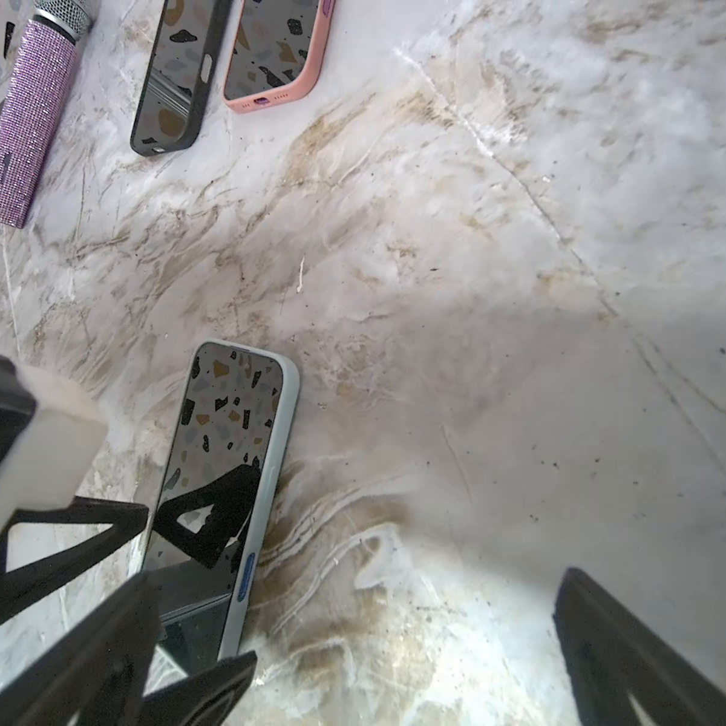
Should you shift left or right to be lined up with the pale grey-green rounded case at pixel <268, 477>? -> left
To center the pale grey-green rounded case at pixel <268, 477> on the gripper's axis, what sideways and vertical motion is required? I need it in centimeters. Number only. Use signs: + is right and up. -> [-4.2, -4.7]
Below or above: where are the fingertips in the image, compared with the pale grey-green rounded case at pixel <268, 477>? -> below
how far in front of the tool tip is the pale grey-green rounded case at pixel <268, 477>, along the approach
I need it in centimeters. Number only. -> 9.0
